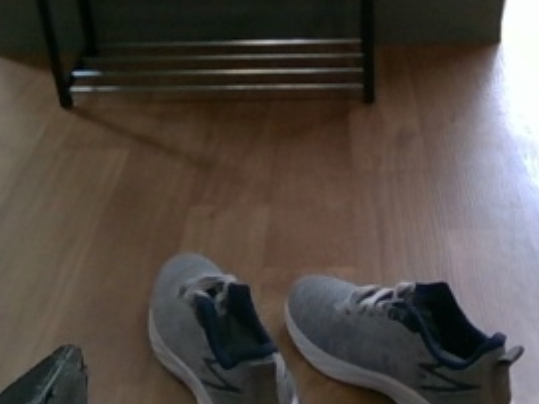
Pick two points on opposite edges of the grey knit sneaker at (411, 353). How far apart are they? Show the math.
Real size ≈ 11.2 cm
Edges: (384, 393), (453, 293)
Size in pixels = sqrt((453 - 384)^2 + (393 - 293)^2) = 121 px
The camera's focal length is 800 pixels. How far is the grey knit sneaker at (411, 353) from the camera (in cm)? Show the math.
Distance from the camera = focal length * real size / size in pixels = 800 * 11.2 / 121 = 74.0 cm
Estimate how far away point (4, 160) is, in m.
1.157
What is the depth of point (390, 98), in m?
1.309
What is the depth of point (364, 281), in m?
0.901
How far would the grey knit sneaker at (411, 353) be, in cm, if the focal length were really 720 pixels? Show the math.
Distance from the camera = focal length * real size / size in pixels = 720 * 11.2 / 121 = 66.6 cm
